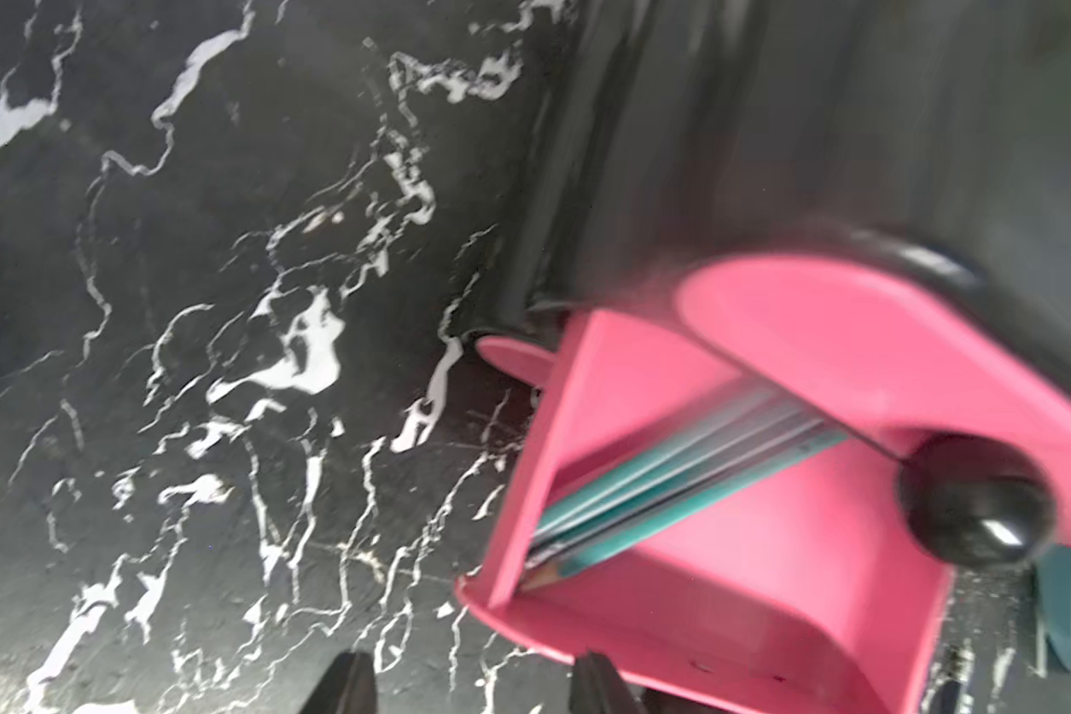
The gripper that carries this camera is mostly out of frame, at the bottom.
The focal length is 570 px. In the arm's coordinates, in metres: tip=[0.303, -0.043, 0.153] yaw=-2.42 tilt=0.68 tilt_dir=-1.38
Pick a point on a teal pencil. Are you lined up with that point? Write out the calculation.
Teal pencil: pixel (573, 561)
Where the gripper would land if it went straight down: (340, 533)
Error right in the picture: about 0.059 m
Error up in the picture: about 0.000 m
Picture right, in the arm's axes = (cos(yaw), sin(yaw)) = (cos(-2.42), sin(-2.42)) = (-0.751, -0.661)
Picture up, in the arm's axes = (-sin(yaw), cos(yaw)) = (0.661, -0.751)
Move = error right * picture right + error up * picture up = 0.059 * (-0.751, -0.661) + 0.000 * (0.661, -0.751) = (-0.044, -0.039) m
New position = tip + move = (0.303, -0.043) + (-0.044, -0.039) = (0.259, -0.082) m
Length of the move = sqrt((-0.044)^2 + (-0.039)^2) = 0.059 m
Lined up (within 0.02 m)? 0.059 >= 0.02, so no
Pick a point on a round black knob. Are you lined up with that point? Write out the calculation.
Round black knob: pixel (976, 502)
Where the gripper would land if it went straight down: (340, 533)
Error right in the picture: about 0.122 m
Error up in the picture: about 0.022 m
Picture right, in the arm's axes = (cos(yaw), sin(yaw)) = (cos(-2.42), sin(-2.42)) = (-0.751, -0.661)
Picture up, in the arm's axes = (-sin(yaw), cos(yaw)) = (0.661, -0.751)
Move = error right * picture right + error up * picture up = 0.122 * (-0.751, -0.661) + 0.022 * (0.661, -0.751) = (-0.077, -0.097) m
New position = tip + move = (0.303, -0.043) + (-0.077, -0.097) = (0.226, -0.140) m
Length of the move = sqrt((-0.077)^2 + (-0.097)^2) = 0.124 m
Lined up (within 0.02 m)? 0.124 >= 0.02, so no
